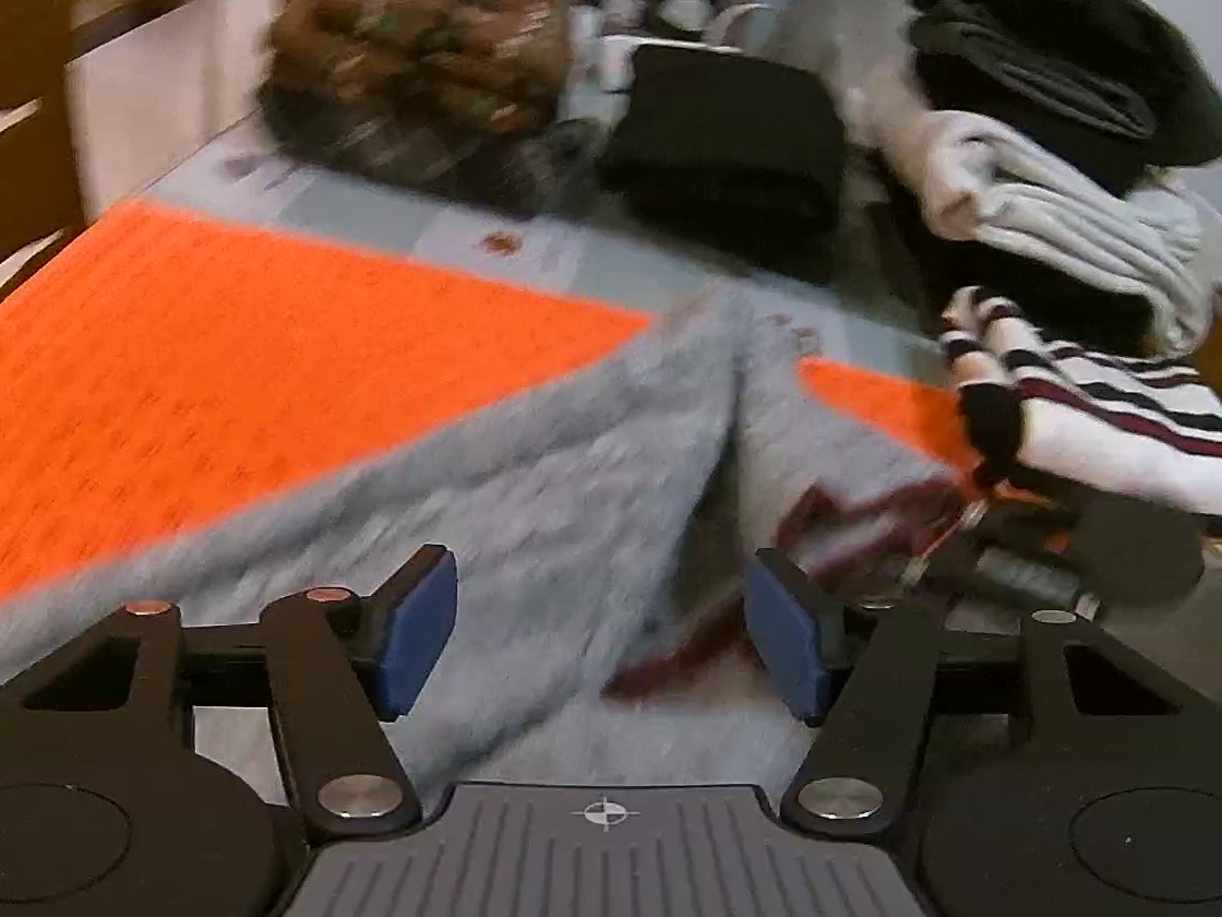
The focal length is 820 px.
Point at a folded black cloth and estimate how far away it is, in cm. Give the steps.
Location: (725, 152)
Opposite edges: (616, 123), (843, 186)
Size in pixels = sqrt((843 - 616)^2 + (186 - 123)^2) = 236 px
Physical size ≈ 16.9 cm
Distance = focal length * physical size / size in pixels = 820 * 16.9 / 236 = 58.7 cm
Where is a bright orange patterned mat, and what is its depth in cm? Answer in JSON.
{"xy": [157, 359], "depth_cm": 36.3}
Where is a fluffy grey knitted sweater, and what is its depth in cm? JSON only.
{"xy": [354, 534], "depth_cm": 26.7}
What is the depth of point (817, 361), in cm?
52.5
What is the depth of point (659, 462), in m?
0.32
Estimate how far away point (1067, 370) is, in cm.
47.4
